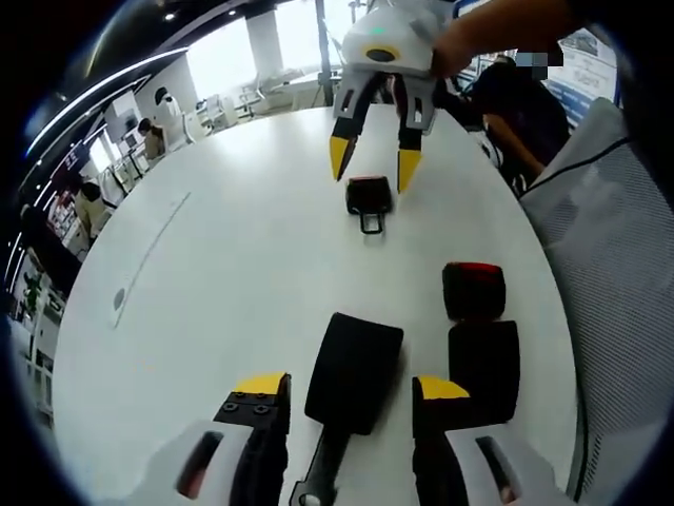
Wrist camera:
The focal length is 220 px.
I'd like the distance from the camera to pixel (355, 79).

16.0 cm.

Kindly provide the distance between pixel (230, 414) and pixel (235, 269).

17.6 cm.

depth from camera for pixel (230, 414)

6.2 cm.

